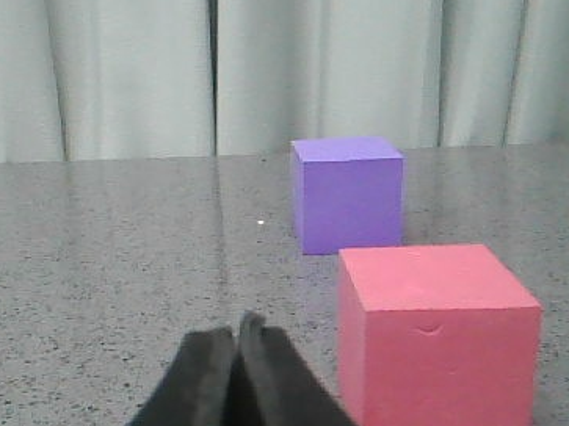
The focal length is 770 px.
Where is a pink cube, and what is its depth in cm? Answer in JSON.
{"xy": [438, 351], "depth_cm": 26.2}
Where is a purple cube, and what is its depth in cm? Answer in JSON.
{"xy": [348, 194], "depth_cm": 46.2}
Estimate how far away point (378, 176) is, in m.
0.459
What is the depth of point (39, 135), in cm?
71.4
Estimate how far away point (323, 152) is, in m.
0.474
